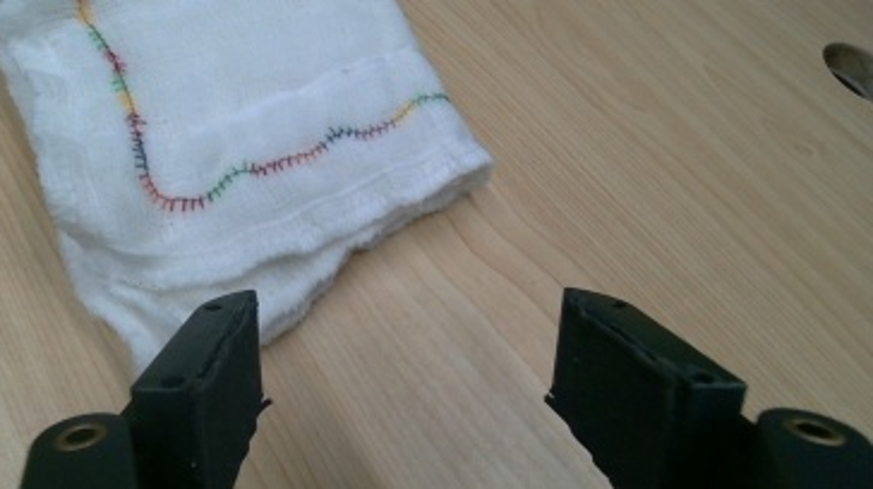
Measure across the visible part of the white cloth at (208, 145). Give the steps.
Actual size ~ 12.6 cm
Edges: (46, 199), (431, 73)
Apparent size = sqrt((431 - 46)**2 + (199 - 73)**2) = 405 px
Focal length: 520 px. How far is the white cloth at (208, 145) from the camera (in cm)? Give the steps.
Depth = focal length * actual size / apparent size = 520 * 12.6 / 405 = 16.2 cm
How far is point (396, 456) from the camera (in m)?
0.148
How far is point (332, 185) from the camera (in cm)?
16.0
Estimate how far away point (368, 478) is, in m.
0.144
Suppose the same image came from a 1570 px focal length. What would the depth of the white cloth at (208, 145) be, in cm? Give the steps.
Depth = focal length * actual size / apparent size = 1570 * 12.6 / 405 = 48.8 cm
